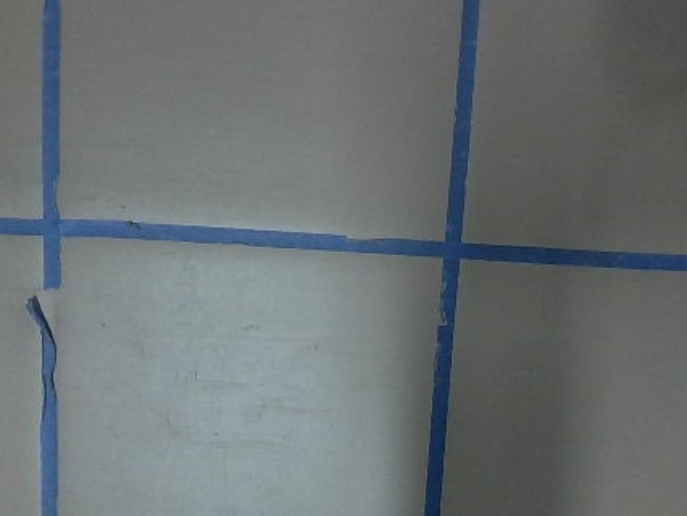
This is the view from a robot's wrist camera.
Operator: what depth is the spot at (221,407) at
a) 45.8 centimetres
b) 21.1 centimetres
Robot: a)
Operator: Could you work out the distance between the spot at (305,515) and the spot at (212,89)?
a) 26.4 centimetres
b) 53.1 centimetres
Robot: a)
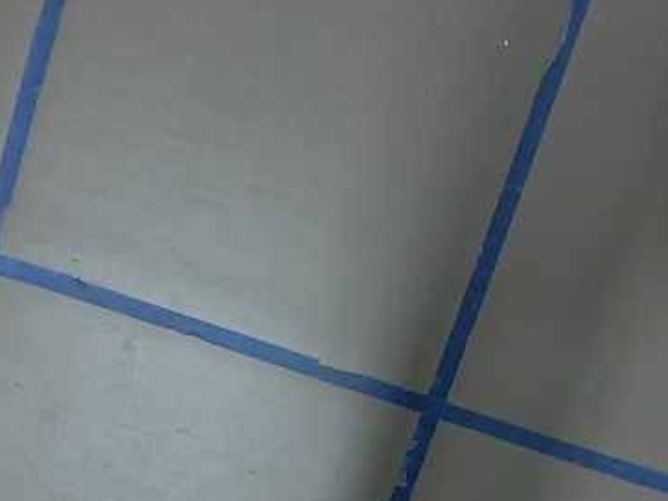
Operator: what depth is the spot at (418,210) at
a) 42.1 centimetres
b) 21.4 centimetres
Robot: a)
Operator: Could you work out the distance between the spot at (91,406) and the spot at (418,210)?
a) 19.4 centimetres
b) 41.3 centimetres
c) 9.1 centimetres
Robot: a)
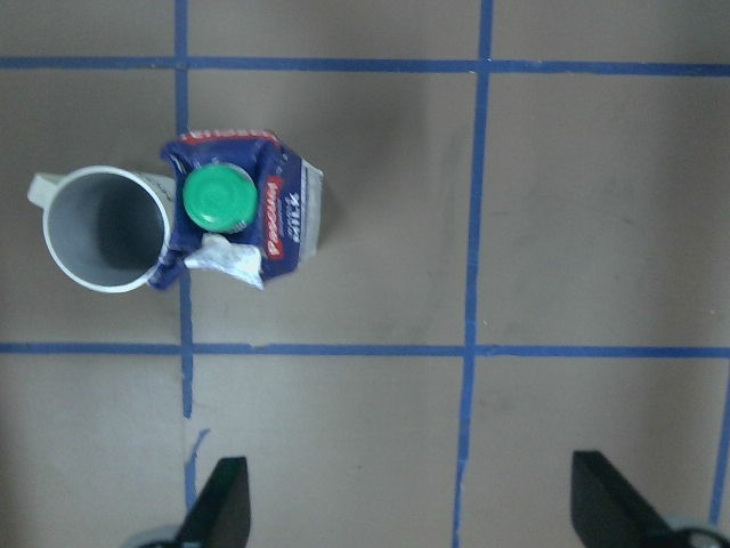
Operator: what depth is the spot at (625,136) at
a) 43.5 centimetres
b) 20.7 centimetres
c) 9.8 centimetres
d) 4.7 centimetres
Robot: a)
Operator: Could you work out the distance between the spot at (374,210) and the spot at (386,421)?
a) 11.1 centimetres
b) 18.7 centimetres
Robot: b)
